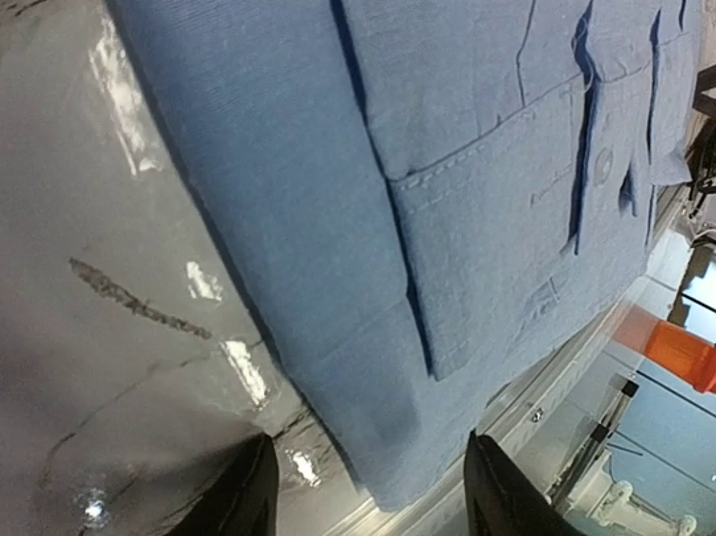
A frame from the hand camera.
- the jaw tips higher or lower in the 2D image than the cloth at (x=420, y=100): lower
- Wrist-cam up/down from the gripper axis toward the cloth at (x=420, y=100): up
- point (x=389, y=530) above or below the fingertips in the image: below
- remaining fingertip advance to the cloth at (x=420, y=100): 1.2 cm
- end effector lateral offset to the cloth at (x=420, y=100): 0.8 cm to the right
